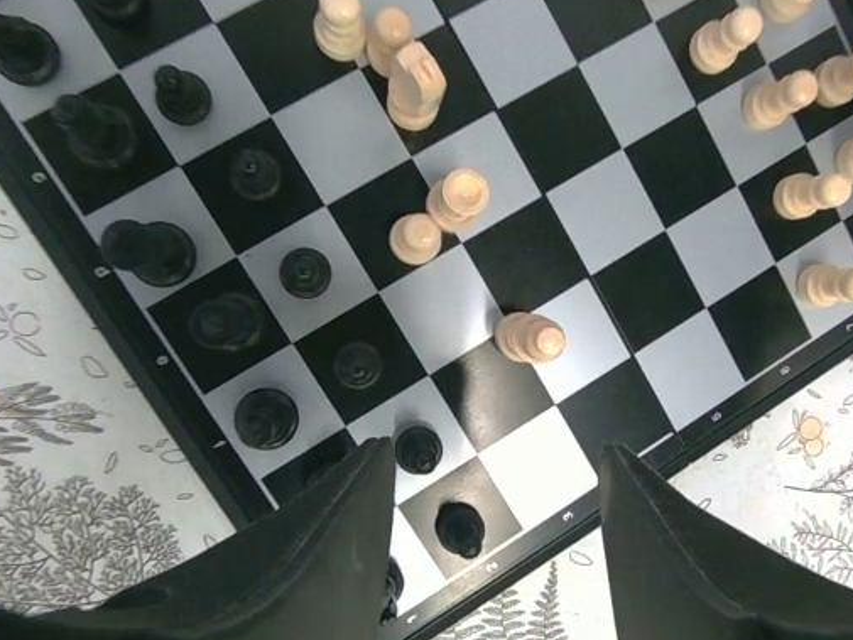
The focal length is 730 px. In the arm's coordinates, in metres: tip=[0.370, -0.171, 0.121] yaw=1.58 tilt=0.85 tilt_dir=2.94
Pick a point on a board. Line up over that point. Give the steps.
Board: at (629, 238)
Where the gripper would land: (439, 408)
Gap right in the image ≈ 0.066 m
Gap up in the image ≈ 0.057 m
Image right, in the arm's axes = (cos(yaw), sin(yaw)) = (cos(1.58), sin(1.58)) = (-0.009, 1.000)
Image up, in the arm's axes = (-sin(yaw), cos(yaw)) = (-1.000, -0.009)
Move = gap right × image right + gap up × image up = 0.066 × (-0.009, 1.000) + 0.057 × (-1.000, -0.009) = (-0.058, 0.065) m
Target = tip + move = (0.370, -0.171) + (-0.058, 0.065) = (0.312, -0.106) m
Length of the move = √((-0.058)² + 0.065²) = 0.087 m
Already lined up (within 0.02 m)? 0.087 ≥ 0.02, so no
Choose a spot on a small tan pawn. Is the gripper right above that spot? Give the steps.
Small tan pawn: at (728, 34)
Where the gripper would land: (439, 408)
Gap right in the image ≈ 0.089 m
Gap up in the image ≈ 0.119 m
Image right, in the arm's axes = (cos(yaw), sin(yaw)) = (cos(1.58), sin(1.58)) = (-0.009, 1.000)
Image up, in the arm's axes = (-sin(yaw), cos(yaw)) = (-1.000, -0.009)
Move = gap right × image right + gap up × image up = 0.089 × (-0.009, 1.000) + 0.119 × (-1.000, -0.009) = (-0.120, 0.088) m
Target = tip + move = (0.370, -0.171) + (-0.120, 0.088) = (0.250, -0.083) m
Length of the move = √((-0.120)² + 0.088²) = 0.149 m
Lined up (within 0.02 m)? 0.149 ≥ 0.02, so no
